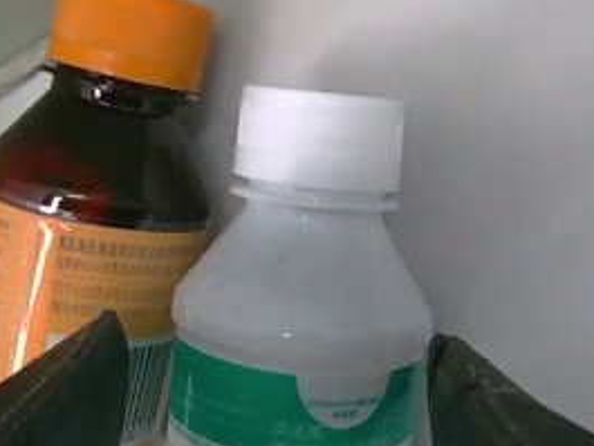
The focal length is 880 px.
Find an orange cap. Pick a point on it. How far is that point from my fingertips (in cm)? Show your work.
Where the fingertips would meet: at (263, 354), depth ≈ 14.9 cm
Orange cap: at (113, 30), depth ≈ 15.0 cm
Forward = object depth − fingertip depth = 15.0 − 14.9 = 0.1 cm
Right of the fingertips ≈ -2.6 cm
Down from the fingertips ≈ -5.5 cm
Straight-line distance = √(forward² + right² + down²) = √(0.1² + (-2.6)² + (-5.5)²) = 6.1 cm
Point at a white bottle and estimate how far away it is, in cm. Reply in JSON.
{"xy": [303, 317], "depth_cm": 14.0}
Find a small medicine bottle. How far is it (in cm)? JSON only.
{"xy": [95, 209], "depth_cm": 15.1}
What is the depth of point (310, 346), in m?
0.138
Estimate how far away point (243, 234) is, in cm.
14.7
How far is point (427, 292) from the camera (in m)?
0.174
